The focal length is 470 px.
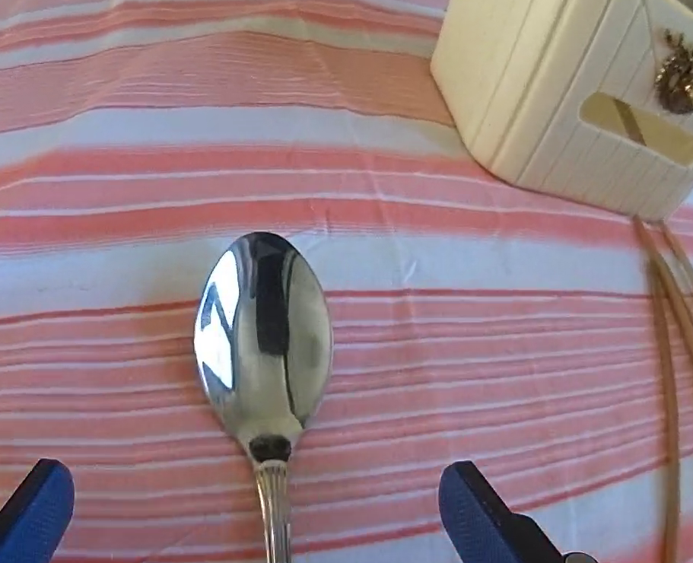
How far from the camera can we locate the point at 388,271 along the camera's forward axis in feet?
0.56

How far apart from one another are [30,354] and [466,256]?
0.536 ft

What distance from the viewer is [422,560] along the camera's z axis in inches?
4.55

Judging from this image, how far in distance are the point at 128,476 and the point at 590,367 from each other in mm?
171

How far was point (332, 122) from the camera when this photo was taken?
0.710 ft

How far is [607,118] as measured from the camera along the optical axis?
0.19 m

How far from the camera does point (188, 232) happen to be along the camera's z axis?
0.530 feet

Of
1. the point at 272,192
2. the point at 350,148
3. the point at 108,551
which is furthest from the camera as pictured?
the point at 350,148

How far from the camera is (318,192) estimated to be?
18.7cm

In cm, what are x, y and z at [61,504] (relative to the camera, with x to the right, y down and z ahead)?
(-6.6, 5.2, 8.6)

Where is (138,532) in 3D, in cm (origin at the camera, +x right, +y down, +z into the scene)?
(-5.3, 6.6, 10.2)

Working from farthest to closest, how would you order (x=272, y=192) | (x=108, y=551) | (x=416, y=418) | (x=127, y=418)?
(x=272, y=192) → (x=416, y=418) → (x=127, y=418) → (x=108, y=551)

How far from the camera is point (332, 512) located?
0.12 m

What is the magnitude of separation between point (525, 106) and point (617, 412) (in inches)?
5.26

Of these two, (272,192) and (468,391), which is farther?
(272,192)

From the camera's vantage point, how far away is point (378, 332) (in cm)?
15.5

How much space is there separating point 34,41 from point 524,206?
31.6cm

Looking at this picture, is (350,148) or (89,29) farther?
(89,29)

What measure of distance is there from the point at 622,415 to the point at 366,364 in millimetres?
111

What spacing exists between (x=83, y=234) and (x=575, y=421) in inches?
7.61

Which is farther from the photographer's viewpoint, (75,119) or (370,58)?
(370,58)

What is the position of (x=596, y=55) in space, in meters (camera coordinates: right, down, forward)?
(0.109, -0.096, 0.161)

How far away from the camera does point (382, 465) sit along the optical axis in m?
0.13
